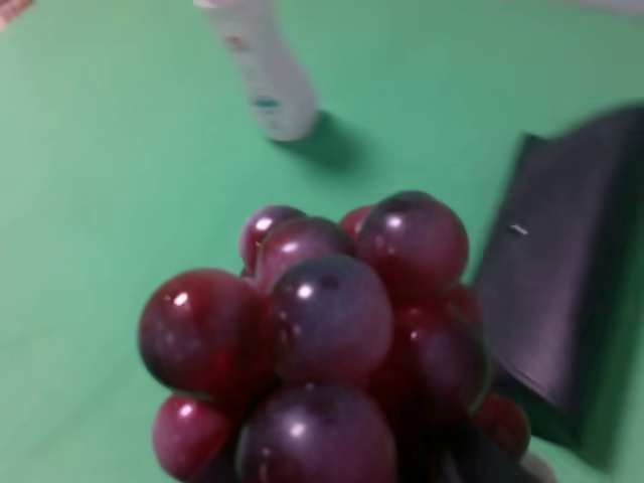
Operator: Estimate the camera's range to pixel (580, 281). In centimeters, please. A rough figure will do. Reply in plain English.
Robot: About 28 cm.
Operator: Of pixel (616, 341) and pixel (392, 176), which has the smaller depth? Reply in plain English.
Robot: Pixel (616, 341) sits closer.
Operator: pixel (97, 142) further than 40 cm from cam
Reply YES or NO.
Robot: YES
Operator: closest to cam between pixel (623, 321) and pixel (151, 183)? Reply in plain English.
Robot: Pixel (623, 321) is the nearer one.
